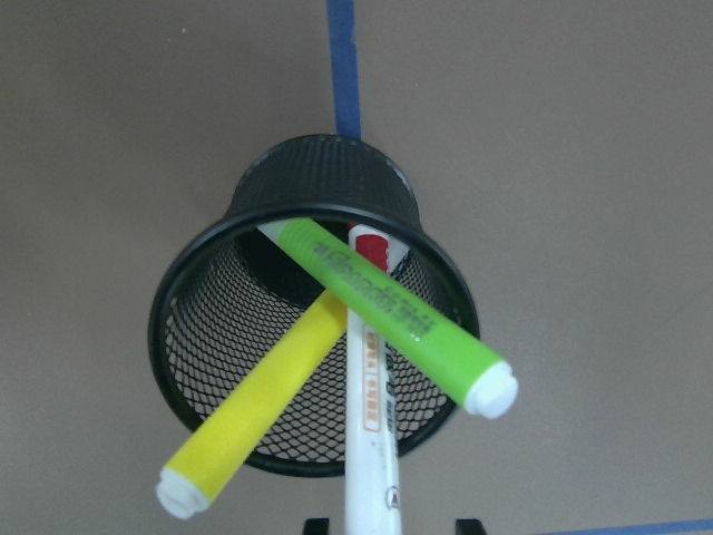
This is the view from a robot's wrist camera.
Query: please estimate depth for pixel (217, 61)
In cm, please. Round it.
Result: Around 19 cm.
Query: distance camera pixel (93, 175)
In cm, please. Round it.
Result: 21 cm.
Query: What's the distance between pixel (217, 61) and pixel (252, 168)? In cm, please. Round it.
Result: Just about 4 cm.
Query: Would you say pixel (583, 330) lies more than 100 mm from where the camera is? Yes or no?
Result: Yes.
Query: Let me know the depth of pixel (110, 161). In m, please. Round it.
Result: Around 0.21 m.
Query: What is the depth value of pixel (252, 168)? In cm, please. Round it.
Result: I'd estimate 20 cm.
